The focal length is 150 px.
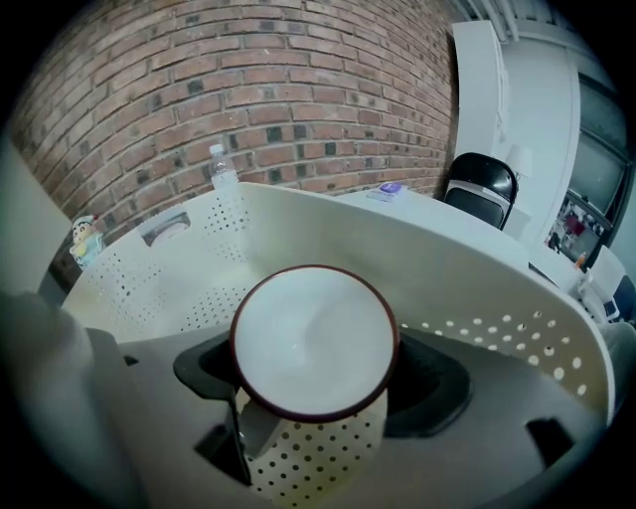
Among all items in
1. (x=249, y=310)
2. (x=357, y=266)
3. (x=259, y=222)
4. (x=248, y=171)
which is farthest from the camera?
(x=248, y=171)

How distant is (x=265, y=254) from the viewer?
0.720ft

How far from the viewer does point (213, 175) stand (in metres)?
0.292

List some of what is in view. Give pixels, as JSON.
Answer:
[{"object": "basket wall", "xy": [478, 288]}]

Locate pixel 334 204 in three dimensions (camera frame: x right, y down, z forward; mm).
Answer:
(10, -29, 87)

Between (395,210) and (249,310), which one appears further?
(395,210)

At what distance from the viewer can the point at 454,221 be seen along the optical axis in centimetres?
36.4

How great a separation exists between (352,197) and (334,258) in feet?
1.513

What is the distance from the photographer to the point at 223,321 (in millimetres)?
171

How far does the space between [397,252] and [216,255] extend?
24.6 centimetres

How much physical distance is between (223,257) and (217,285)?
0.159 ft

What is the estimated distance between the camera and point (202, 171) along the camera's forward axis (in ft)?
1.005

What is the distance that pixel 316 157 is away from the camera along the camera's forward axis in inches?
16.94

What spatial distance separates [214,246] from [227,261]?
3.6cm

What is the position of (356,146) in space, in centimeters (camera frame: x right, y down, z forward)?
(13.5, -38.0, 46.4)

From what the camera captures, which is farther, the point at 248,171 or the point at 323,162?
the point at 323,162

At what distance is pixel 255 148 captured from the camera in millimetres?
342

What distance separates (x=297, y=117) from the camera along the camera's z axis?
0.339m
